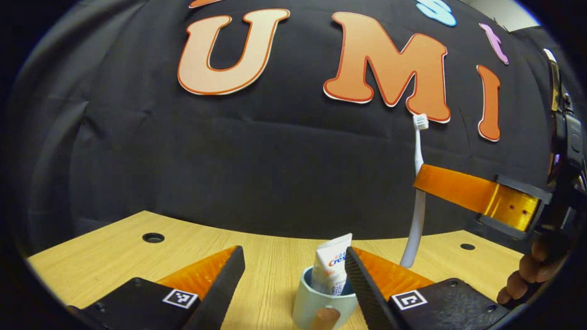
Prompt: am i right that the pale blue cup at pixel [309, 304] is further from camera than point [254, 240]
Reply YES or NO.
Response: NO

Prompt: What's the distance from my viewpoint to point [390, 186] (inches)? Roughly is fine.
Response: 20 inches

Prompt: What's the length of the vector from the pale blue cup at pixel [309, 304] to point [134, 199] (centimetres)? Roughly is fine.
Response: 62 centimetres

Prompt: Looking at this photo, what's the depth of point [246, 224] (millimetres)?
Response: 526 millimetres

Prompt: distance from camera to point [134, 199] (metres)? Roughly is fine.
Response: 0.49 metres

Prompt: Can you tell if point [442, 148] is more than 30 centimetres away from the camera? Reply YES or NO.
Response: YES

